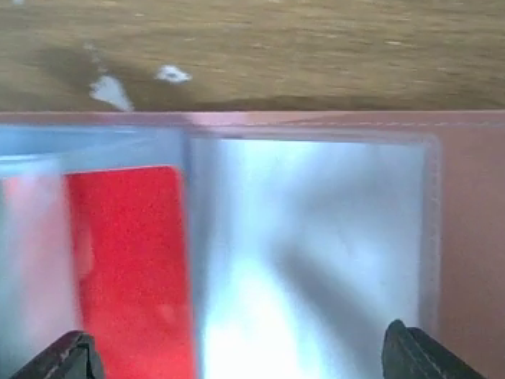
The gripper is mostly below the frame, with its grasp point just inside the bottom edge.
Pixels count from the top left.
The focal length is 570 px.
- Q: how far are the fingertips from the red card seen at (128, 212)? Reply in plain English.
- Measured from the fingertips, the red card seen at (128, 212) is 0.04 m away.
